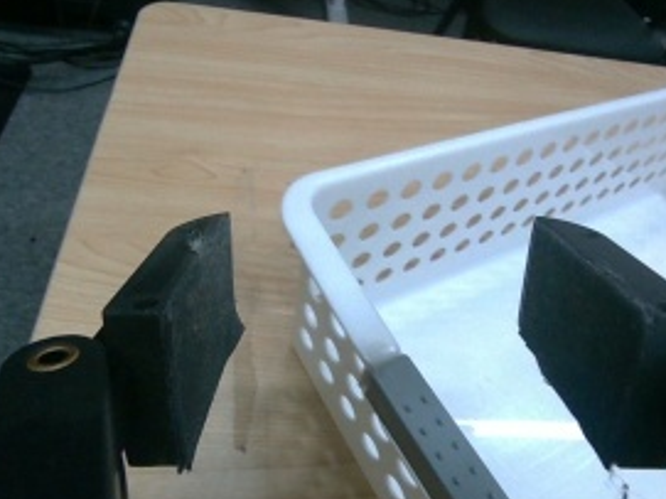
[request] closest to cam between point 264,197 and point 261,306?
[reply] point 261,306
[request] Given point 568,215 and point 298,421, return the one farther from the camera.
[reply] point 568,215
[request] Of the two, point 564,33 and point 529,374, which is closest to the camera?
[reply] point 529,374
